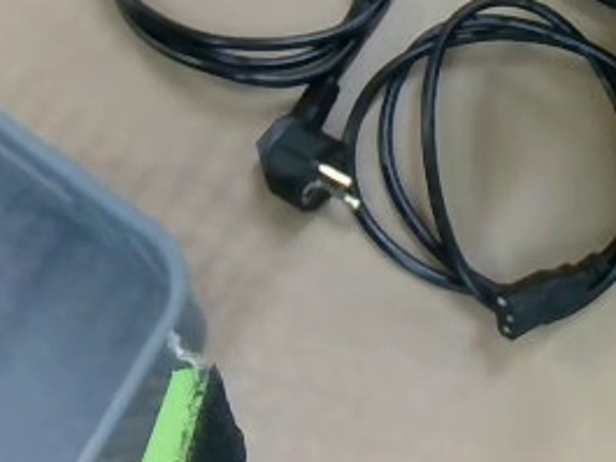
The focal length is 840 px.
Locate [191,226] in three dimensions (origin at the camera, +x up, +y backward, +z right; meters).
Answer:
(0.002, -0.406, -0.056)

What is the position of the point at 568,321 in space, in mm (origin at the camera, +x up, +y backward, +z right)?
(-45, -390, 123)

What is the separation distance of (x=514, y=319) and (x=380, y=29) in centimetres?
16.8

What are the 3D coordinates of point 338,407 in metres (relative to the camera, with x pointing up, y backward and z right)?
(-0.082, -0.386, 0.012)

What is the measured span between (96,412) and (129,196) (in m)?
0.105

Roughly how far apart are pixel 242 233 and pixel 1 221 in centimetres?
12.3

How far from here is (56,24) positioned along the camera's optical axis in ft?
1.413

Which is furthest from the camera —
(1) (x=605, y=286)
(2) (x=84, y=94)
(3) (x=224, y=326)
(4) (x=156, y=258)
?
(2) (x=84, y=94)

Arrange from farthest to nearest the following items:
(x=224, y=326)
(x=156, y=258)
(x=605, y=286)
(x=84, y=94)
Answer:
(x=84, y=94) > (x=224, y=326) > (x=605, y=286) > (x=156, y=258)

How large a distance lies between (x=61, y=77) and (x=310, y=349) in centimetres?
18.8

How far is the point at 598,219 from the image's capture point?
1.312 ft

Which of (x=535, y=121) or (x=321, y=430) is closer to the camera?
(x=321, y=430)

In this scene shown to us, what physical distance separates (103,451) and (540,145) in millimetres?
258

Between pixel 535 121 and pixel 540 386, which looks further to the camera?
pixel 535 121

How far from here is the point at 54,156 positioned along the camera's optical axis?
0.917 feet

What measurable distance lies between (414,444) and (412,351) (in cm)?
4.4

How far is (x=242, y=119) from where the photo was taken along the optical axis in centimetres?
41.6

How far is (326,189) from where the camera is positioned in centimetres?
38.2

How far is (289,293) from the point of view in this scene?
1.304ft

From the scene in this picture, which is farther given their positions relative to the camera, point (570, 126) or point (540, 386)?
point (570, 126)

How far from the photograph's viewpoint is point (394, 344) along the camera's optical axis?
0.391 meters

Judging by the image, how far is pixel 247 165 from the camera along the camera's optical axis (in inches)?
16.20

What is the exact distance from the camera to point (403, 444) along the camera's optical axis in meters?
0.381
